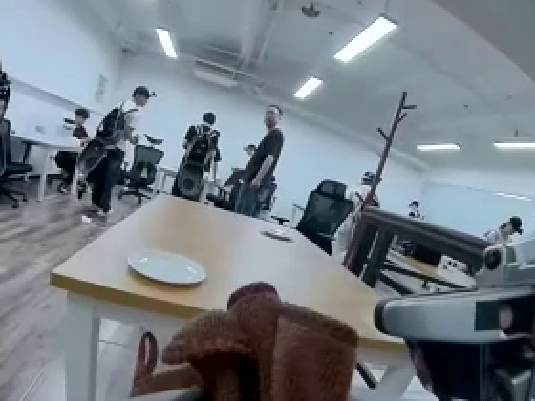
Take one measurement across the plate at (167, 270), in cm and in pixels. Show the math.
Physical size ~ 15.9 cm
Opposite edges: (126, 261), (206, 274)
Size in the image = sqrt((206 - 126)**2 + (274 - 261)**2) = 81 px
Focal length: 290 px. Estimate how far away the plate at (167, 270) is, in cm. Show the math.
Distance from the camera = focal length * physical size / size in the image = 290 * 15.9 / 81 = 56.9 cm
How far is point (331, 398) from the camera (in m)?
0.081
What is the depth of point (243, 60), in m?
5.230
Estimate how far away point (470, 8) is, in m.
1.024
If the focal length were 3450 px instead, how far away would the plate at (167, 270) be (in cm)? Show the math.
Distance from the camera = focal length * physical size / size in the image = 3450 * 15.9 / 81 = 677.2 cm
